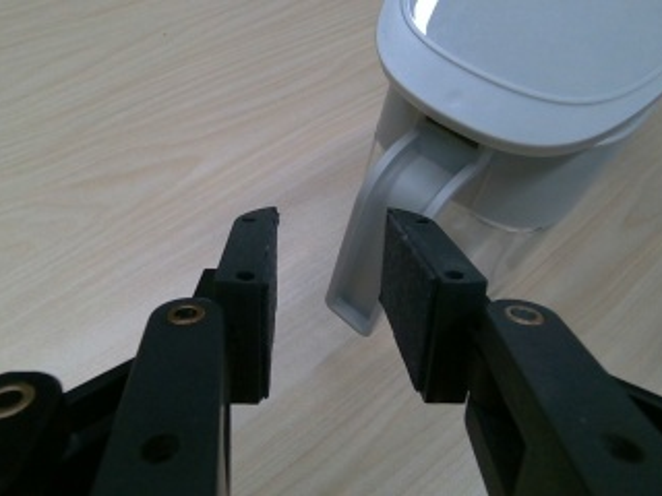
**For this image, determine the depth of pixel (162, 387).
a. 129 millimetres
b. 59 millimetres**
b. 59 millimetres

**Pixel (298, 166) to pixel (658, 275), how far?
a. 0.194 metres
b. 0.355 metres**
a. 0.194 metres

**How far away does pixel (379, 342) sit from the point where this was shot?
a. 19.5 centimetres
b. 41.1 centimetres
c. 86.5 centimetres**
a. 19.5 centimetres

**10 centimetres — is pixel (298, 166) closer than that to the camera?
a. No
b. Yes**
a. No

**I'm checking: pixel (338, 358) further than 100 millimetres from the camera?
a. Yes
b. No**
a. Yes

